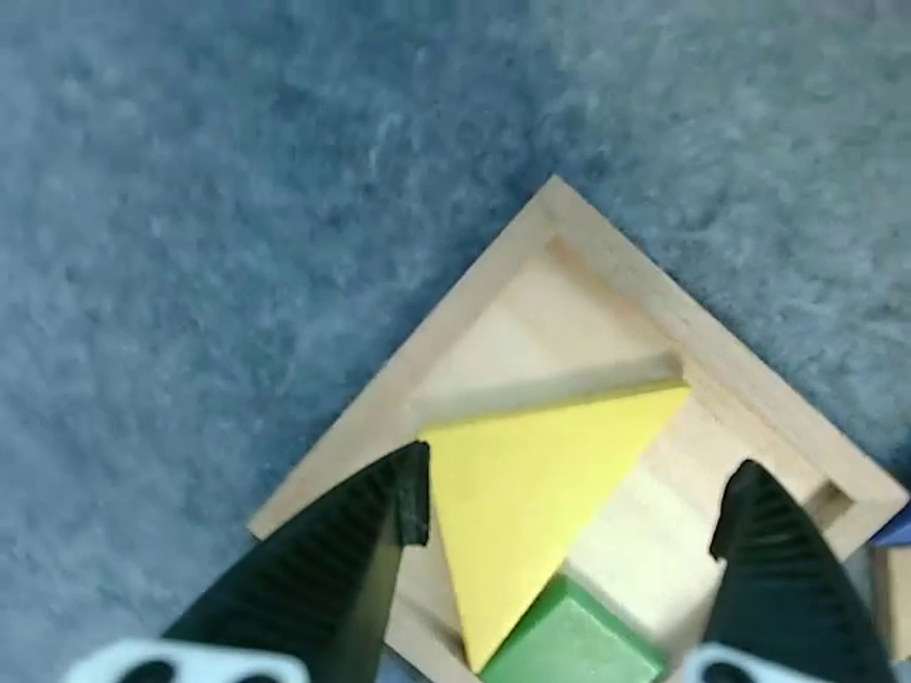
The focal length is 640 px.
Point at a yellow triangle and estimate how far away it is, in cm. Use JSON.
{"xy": [523, 477], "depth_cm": 16.3}
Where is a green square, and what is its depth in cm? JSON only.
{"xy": [567, 639], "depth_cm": 17.2}
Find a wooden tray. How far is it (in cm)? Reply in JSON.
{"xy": [561, 313], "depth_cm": 16.3}
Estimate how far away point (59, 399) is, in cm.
17.2
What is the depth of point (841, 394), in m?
0.165
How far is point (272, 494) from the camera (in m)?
0.175
